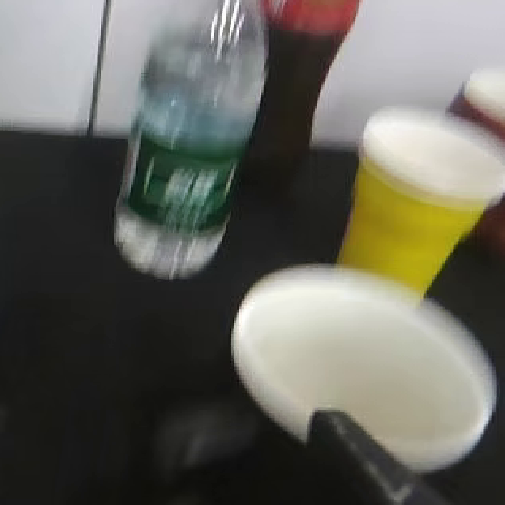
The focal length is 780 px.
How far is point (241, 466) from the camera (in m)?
0.301
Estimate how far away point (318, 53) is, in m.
0.429
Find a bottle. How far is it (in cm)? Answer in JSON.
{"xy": [201, 84], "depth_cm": 35.1}
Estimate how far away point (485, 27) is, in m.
0.531
